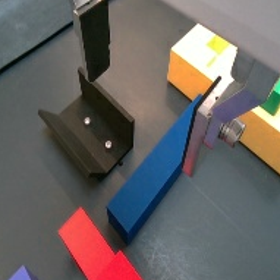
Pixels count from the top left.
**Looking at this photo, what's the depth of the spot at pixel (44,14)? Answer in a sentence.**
The camera sees the spot at pixel (44,14) at a depth of 46.4 centimetres.

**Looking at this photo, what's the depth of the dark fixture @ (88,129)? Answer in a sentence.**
The camera sees the dark fixture @ (88,129) at a depth of 36.0 centimetres.

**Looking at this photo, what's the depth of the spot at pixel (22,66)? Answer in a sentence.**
The camera sees the spot at pixel (22,66) at a depth of 43.3 centimetres.

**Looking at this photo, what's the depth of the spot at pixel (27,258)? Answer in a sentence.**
The camera sees the spot at pixel (27,258) at a depth of 27.2 centimetres.

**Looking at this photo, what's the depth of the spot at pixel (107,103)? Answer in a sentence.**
The camera sees the spot at pixel (107,103) at a depth of 33.9 centimetres.

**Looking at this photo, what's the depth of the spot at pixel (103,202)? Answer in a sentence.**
The camera sees the spot at pixel (103,202) at a depth of 31.1 centimetres.

